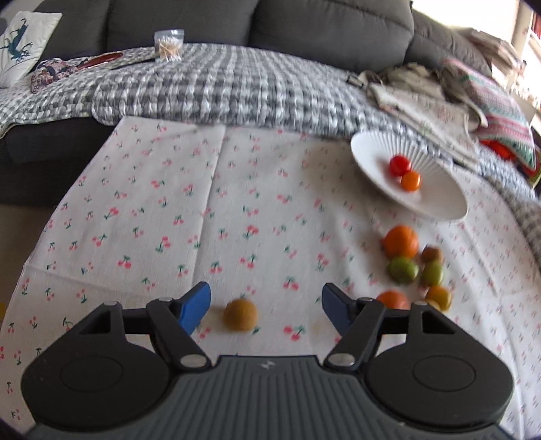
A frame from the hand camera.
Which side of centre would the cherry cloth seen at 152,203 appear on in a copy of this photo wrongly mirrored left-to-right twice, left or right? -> left
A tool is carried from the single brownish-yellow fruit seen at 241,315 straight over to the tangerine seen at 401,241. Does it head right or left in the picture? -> right
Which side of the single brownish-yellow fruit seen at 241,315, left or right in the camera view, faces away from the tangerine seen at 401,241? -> left
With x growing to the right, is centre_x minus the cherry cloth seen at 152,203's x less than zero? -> no
